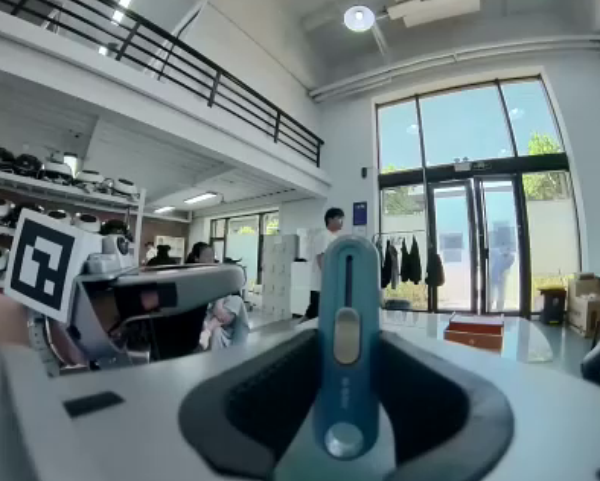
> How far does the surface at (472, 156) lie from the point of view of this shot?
2970 millimeters
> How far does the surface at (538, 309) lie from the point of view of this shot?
2230 millimeters
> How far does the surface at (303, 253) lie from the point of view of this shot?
4433 millimeters
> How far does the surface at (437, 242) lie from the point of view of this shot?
3376 millimeters
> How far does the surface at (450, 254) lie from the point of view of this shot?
3239 millimeters
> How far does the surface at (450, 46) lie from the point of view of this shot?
2701 millimeters
